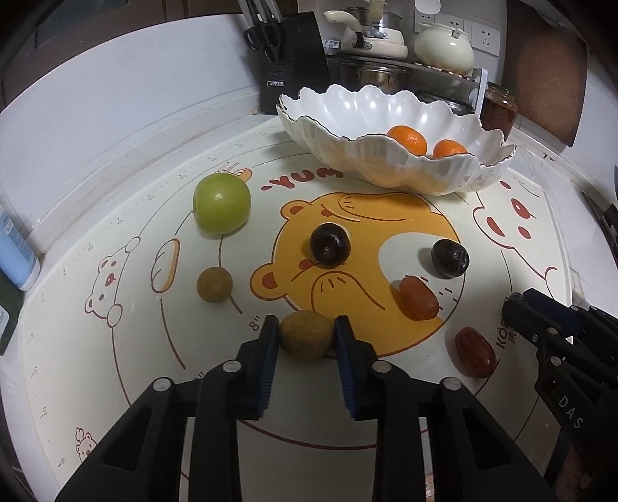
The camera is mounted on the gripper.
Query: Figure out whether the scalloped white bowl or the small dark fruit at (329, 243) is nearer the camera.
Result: The small dark fruit.
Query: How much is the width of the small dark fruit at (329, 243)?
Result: Roughly 25 mm.
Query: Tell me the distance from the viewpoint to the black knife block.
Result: Depth: 340 mm.
